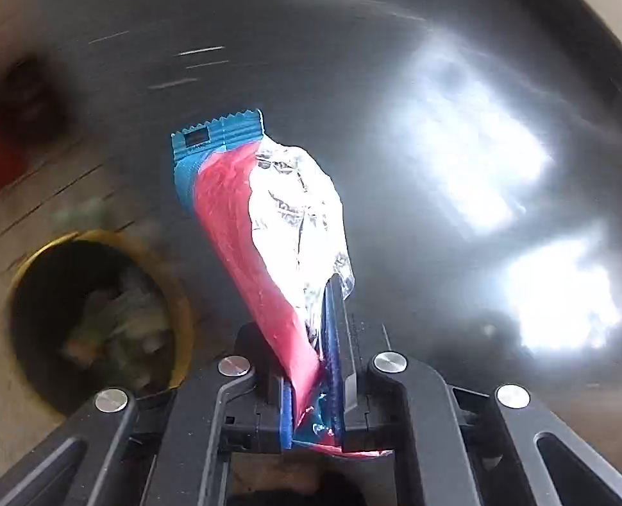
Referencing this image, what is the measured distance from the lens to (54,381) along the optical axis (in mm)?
405

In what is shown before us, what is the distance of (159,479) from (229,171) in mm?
74

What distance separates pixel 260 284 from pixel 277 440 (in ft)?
0.116

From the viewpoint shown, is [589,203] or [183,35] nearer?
[183,35]

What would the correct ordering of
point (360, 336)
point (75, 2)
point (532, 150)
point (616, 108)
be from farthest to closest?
point (616, 108)
point (532, 150)
point (75, 2)
point (360, 336)

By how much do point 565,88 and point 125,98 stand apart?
1.322ft

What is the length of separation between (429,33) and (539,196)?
0.537 feet

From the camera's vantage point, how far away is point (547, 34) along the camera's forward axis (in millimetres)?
335

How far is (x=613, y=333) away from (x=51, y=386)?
1.956 ft

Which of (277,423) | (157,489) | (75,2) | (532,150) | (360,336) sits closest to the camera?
(157,489)

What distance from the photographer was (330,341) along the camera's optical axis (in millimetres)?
93

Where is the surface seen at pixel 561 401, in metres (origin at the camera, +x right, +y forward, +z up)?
(0.181, 0.231, -0.117)

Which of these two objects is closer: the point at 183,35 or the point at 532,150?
the point at 183,35

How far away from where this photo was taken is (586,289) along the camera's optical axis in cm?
25.9

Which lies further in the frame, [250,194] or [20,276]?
[20,276]

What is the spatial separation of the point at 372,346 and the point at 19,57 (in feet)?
3.787

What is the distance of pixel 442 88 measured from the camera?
0.876ft

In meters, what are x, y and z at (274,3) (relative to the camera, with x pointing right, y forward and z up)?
(-0.027, 0.251, 0.186)

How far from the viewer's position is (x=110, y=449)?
5.9 cm

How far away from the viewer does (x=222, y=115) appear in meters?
0.220

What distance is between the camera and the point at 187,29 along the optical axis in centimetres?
22.8

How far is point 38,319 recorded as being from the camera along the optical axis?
421 mm

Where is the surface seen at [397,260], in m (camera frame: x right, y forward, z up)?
(0.050, 0.226, -0.005)
